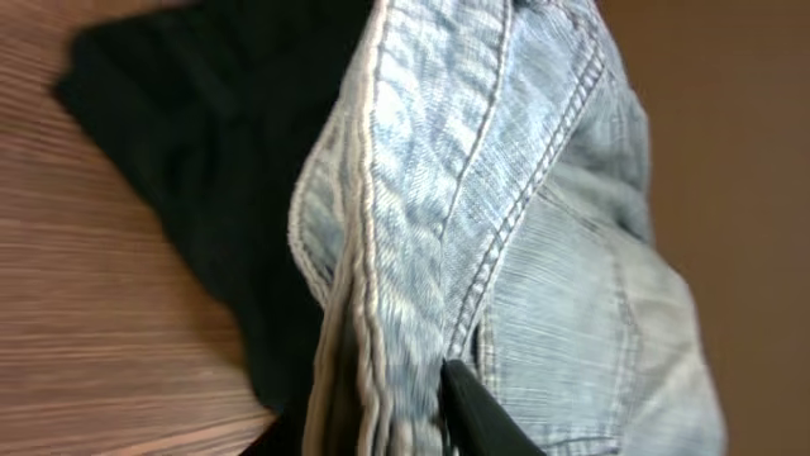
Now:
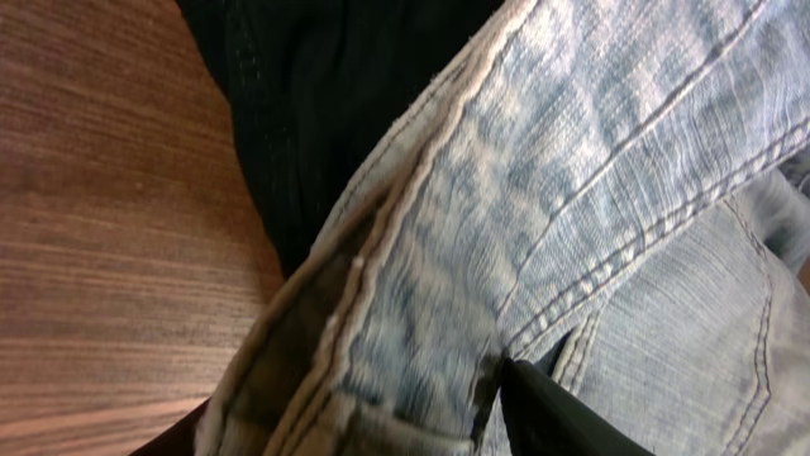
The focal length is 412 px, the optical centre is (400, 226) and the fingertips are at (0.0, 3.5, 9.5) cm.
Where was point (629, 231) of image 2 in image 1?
[488, 234]
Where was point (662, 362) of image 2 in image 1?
[554, 336]
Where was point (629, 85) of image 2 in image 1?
[449, 132]
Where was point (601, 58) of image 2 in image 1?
[424, 119]
